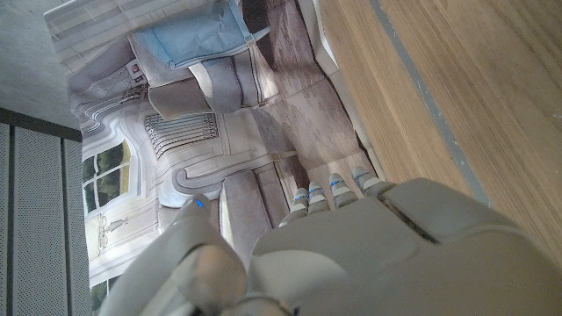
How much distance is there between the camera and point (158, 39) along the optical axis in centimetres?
59.8

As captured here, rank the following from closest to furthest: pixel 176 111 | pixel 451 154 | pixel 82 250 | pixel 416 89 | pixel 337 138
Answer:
pixel 451 154 → pixel 416 89 → pixel 337 138 → pixel 176 111 → pixel 82 250

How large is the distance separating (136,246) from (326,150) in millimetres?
522

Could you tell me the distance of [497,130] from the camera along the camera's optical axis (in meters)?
0.172

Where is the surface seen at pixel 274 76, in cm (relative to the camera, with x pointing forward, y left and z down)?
(57.8, 2.2, -24.9)

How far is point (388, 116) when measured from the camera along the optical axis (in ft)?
1.193

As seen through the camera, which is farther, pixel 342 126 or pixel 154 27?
pixel 154 27

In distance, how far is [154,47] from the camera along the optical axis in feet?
2.011

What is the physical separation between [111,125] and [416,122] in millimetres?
767

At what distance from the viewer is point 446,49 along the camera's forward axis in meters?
0.195

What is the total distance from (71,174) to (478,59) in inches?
69.36

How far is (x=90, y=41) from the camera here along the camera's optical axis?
2.174 ft

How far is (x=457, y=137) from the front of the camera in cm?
21.8

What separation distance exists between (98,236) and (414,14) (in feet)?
2.647

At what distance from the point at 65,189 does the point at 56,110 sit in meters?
0.418

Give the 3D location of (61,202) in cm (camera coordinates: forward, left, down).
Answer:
(110.1, 124.9, 18.0)

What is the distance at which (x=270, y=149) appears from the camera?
50.3 centimetres

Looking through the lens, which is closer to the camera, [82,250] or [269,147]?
[269,147]

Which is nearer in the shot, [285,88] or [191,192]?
[191,192]

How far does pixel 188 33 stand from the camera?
57.2 centimetres

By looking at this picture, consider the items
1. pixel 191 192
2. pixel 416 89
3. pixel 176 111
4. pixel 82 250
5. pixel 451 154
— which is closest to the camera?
pixel 451 154

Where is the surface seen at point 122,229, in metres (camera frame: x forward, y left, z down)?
(0.511, 0.418, 0.149)

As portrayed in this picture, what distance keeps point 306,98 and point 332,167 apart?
0.683 ft
